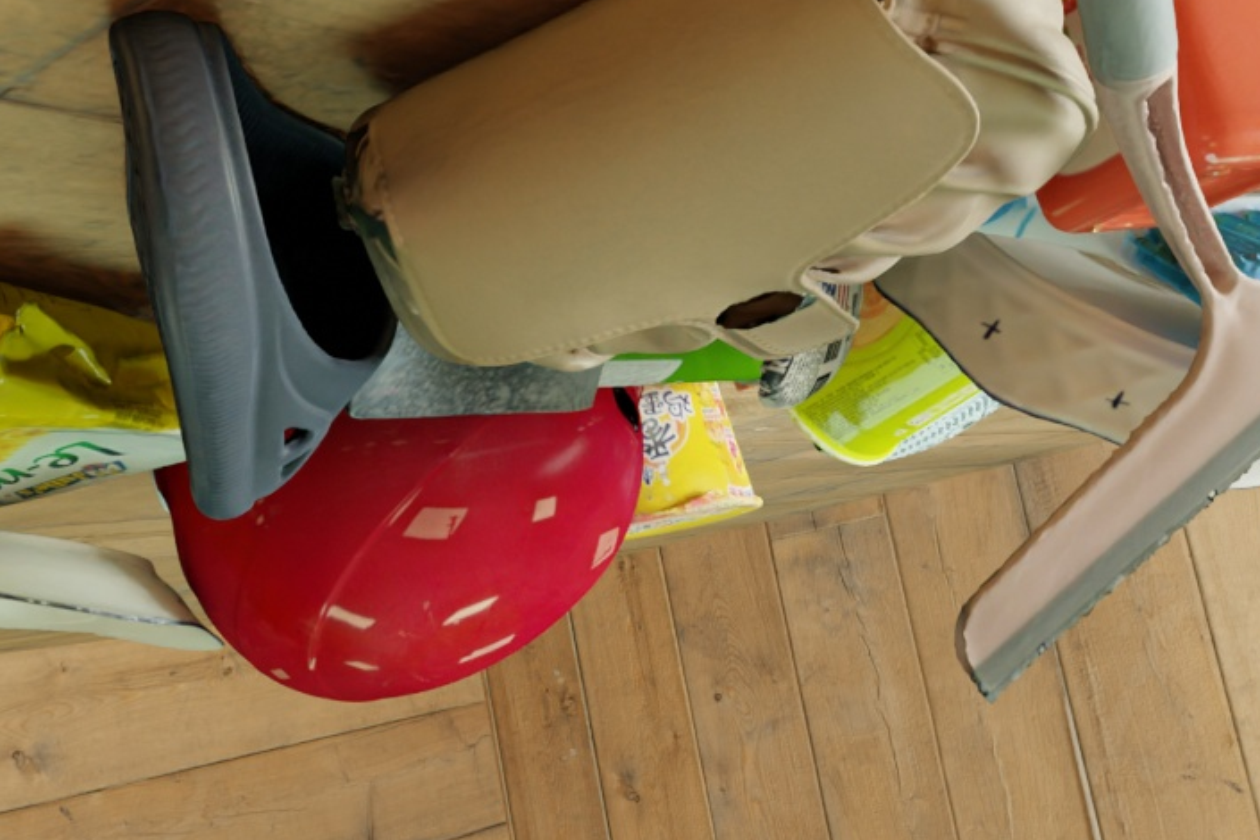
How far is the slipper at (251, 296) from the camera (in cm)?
50.1
